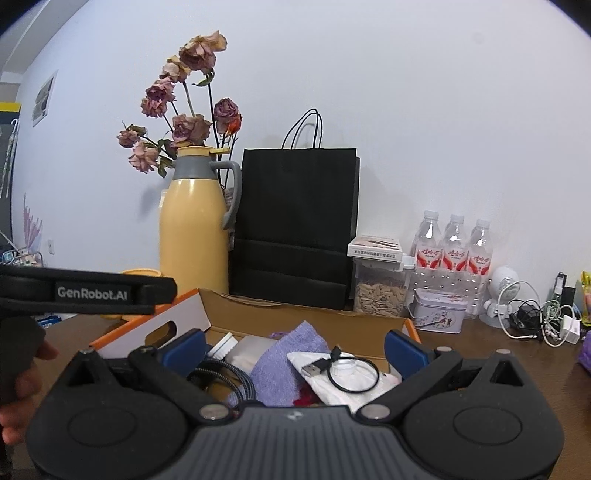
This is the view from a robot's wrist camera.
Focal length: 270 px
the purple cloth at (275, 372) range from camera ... 10.9 inches
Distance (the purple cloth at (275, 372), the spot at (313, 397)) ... 2.5 inches
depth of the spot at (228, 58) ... 24.2 inches
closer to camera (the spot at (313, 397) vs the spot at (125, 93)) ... The spot at (313, 397)
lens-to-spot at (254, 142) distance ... 25.6 inches
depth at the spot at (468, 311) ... 20.7 inches
